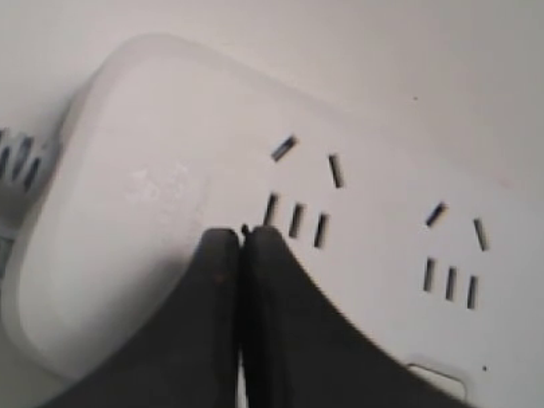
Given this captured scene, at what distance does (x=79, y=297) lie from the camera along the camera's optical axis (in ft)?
0.420

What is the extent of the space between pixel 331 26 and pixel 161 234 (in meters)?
0.095

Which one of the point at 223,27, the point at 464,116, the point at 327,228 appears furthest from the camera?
the point at 464,116

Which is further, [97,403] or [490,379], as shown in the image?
[490,379]

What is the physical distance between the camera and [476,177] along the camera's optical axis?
174 mm

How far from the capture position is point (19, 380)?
5.72 inches

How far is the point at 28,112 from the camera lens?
152mm

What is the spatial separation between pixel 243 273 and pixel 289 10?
113 millimetres

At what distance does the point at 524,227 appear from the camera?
17.7cm

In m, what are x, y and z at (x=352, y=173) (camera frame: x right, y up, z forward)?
(0.019, 0.007, 0.157)

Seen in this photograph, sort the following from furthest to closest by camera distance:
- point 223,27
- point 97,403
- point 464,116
point 464,116
point 223,27
point 97,403

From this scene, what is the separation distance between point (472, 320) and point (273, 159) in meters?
0.062

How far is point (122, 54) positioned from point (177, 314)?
7.4cm

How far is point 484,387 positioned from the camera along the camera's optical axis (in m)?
0.163

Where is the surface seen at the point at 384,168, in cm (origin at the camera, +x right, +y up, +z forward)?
(2.7, 0.9, 16.2)

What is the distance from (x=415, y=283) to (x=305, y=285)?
0.228ft

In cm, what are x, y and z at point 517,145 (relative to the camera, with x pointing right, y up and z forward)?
(8.0, 2.0, 22.3)

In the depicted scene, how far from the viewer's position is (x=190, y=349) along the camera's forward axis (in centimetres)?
7.8

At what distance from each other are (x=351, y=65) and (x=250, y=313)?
0.380 ft

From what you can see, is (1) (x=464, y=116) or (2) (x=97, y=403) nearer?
(2) (x=97, y=403)

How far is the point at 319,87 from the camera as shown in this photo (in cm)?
19.0

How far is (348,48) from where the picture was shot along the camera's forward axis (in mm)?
199
